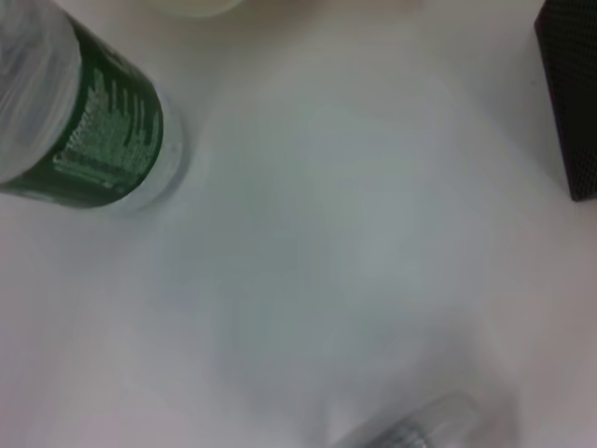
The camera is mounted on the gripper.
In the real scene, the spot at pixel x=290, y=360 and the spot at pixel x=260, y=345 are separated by 13 mm, point to point.
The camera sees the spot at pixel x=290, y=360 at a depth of 214 mm.
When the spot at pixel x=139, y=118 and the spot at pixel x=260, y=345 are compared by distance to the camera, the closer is the spot at pixel x=139, y=118.
